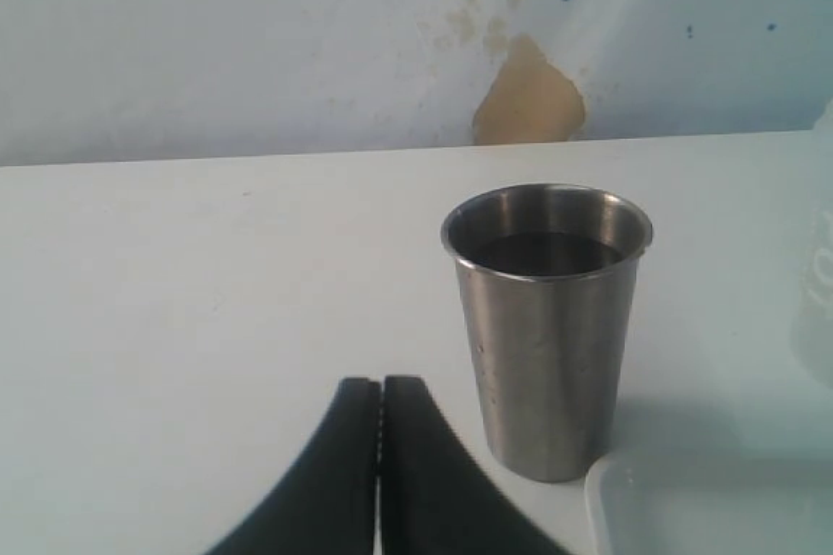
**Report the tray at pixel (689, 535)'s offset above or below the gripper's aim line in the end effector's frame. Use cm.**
It's 16.3 centimeters down in the gripper's frame.

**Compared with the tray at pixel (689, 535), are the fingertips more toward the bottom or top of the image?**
The fingertips are closer to the top edge than the tray at pixel (689, 535).

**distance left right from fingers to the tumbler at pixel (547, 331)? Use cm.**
7.2 centimeters to the right, more or less.

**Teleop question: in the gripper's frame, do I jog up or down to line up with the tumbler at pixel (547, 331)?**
Shift down.

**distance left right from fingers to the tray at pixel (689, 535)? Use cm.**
13.7 centimeters to the right, more or less.

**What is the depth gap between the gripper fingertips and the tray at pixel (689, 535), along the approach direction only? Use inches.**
5.7 inches.

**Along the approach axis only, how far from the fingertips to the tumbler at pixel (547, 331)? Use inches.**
Around 6.2 inches to go.

